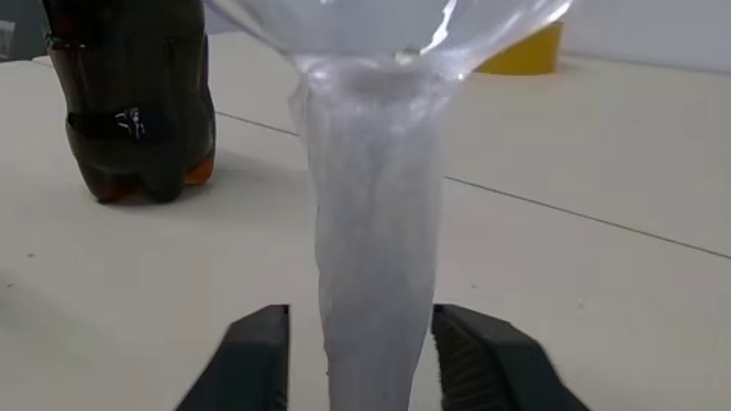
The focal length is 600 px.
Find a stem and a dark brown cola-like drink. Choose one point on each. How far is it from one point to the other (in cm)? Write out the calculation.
Stem: at (366, 116), depth ≈ 6.9 cm
Dark brown cola-like drink: at (128, 47), depth ≈ 22.8 cm
Difference across the image ≈ 10.0 cm
Depth difference = 22.8 - 6.9 = 15.9 cm
Total distance = sqrt(difference across the image^2 + depth difference^2) = sqrt(10.0^2 + 15.9^2) = 18.8 cm
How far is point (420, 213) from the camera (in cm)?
9.2
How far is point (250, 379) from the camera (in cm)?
6.9
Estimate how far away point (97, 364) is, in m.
0.166
